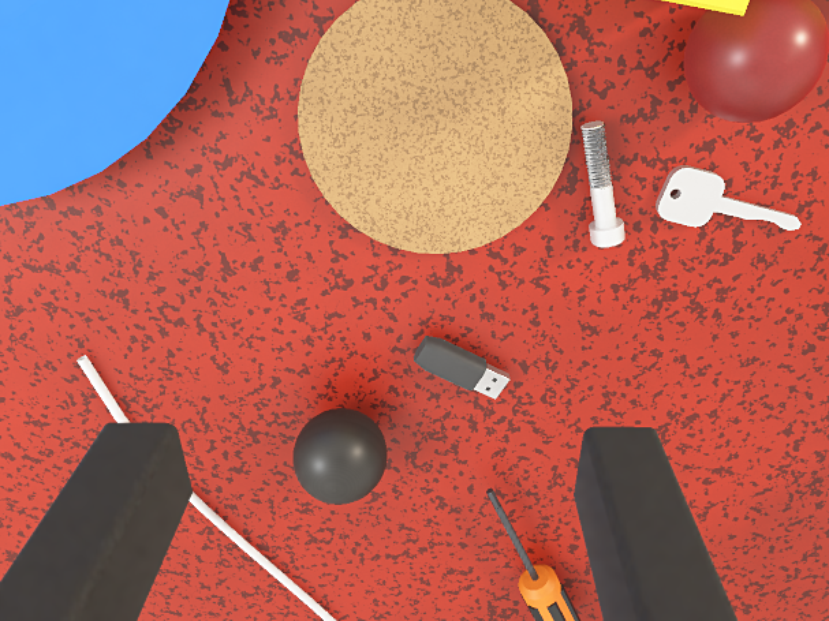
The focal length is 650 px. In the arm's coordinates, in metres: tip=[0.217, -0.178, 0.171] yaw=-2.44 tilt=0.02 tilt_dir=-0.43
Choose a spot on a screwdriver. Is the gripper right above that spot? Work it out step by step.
Screwdriver: pixel (537, 580)
Where the gripper would land: (416, 177)
Offset right in the picture ≈ 0.058 m
Offset up in the picture ≈ -0.205 m
Picture right, in the arm's axes = (cos(yaw), sin(yaw)) = (cos(-2.44), sin(-2.44)) = (-0.764, -0.645)
Picture up, in the arm's axes = (-sin(yaw), cos(yaw)) = (0.645, -0.764)
Move = offset right × picture right + offset up × picture up = 0.058 × (-0.764, -0.645) + (-0.205) × (0.645, -0.764) = (-0.177, 0.119) m
Goal = tip + move = (0.217, -0.178) + (-0.177, 0.119) = (0.040, -0.059) m
Distance to move = √((-0.177)² + 0.119²) = 0.213 m
Lined up (within 0.02 m)? 0.213 ≥ 0.02, so no
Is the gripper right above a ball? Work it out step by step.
Ball: pixel (757, 55)
Where the gripper would land: (416, 177)
Offset right in the picture ≈ 0.097 m
Offset up in the picture ≈ 0.048 m
Picture right, in the arm's axes = (cos(yaw), sin(yaw)) = (cos(-2.44), sin(-2.44)) = (-0.764, -0.645)
Picture up, in the arm's axes = (-sin(yaw), cos(yaw)) = (0.645, -0.764)
Move = offset right × picture right + offset up × picture up = 0.097 × (-0.764, -0.645) + 0.048 × (0.645, -0.764) = (-0.043, -0.099) m
Goal = tip + move = (0.217, -0.178) + (-0.043, -0.099) = (0.174, -0.277) m
Distance to move = √((-0.043)² + (-0.099)²) = 0.108 m
Lined up (within 0.02 m)? 0.108 ≥ 0.02, so no
